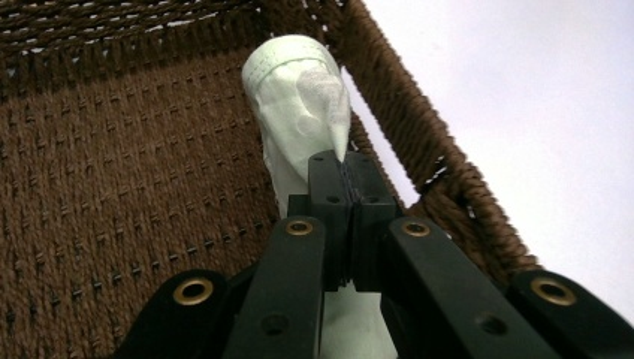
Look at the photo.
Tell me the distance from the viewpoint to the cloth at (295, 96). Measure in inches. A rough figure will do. 5
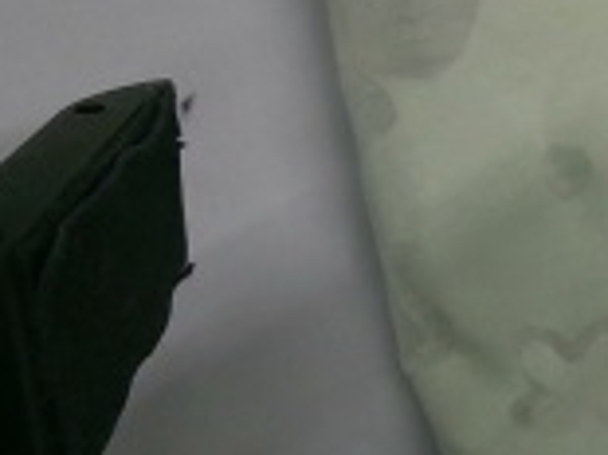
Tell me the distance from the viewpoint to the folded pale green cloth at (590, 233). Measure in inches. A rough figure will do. 5
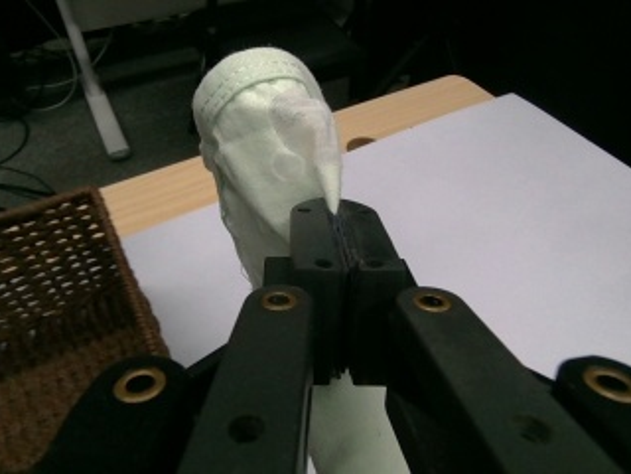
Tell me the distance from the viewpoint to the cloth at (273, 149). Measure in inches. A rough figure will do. 5
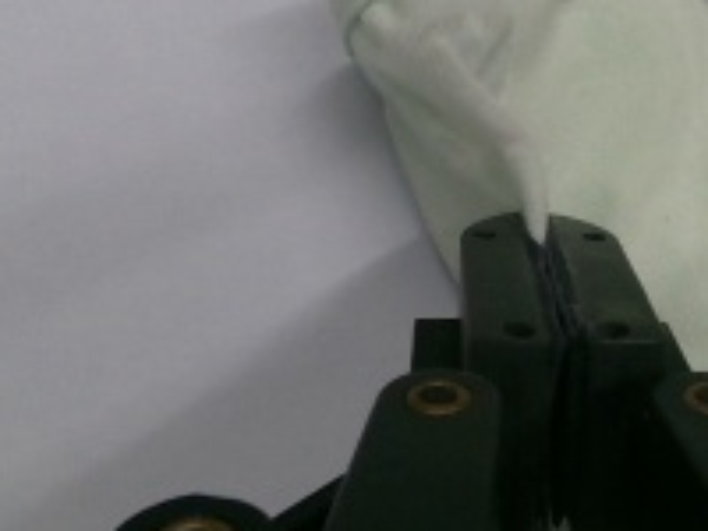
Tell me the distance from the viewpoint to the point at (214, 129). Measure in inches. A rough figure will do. 5
